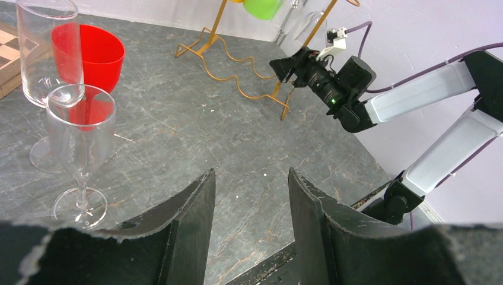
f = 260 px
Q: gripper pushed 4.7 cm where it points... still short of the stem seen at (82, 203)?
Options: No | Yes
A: Yes
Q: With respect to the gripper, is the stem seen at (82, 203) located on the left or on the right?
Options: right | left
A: left
